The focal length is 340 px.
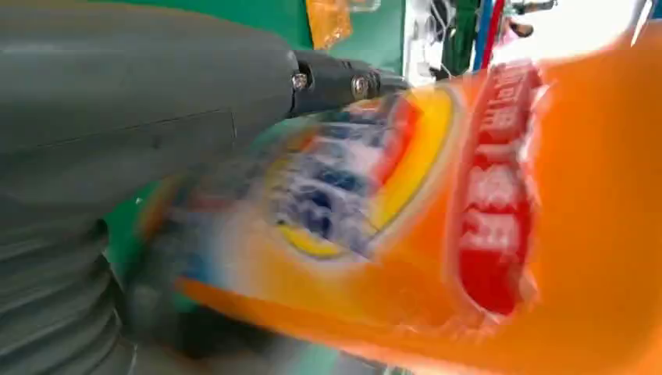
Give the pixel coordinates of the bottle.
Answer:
[507, 233]

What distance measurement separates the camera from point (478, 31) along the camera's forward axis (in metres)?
1.941
